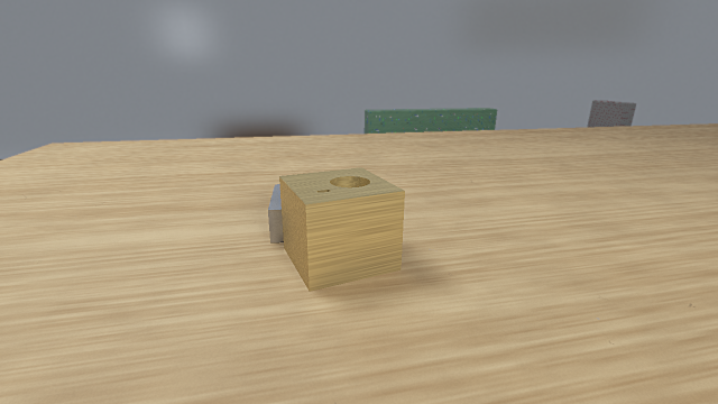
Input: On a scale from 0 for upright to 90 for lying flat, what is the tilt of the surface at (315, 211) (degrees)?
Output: 0
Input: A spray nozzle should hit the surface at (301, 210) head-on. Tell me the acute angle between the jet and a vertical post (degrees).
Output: 90
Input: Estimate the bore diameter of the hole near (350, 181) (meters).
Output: 0.027
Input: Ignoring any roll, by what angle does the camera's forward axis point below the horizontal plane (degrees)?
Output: 19
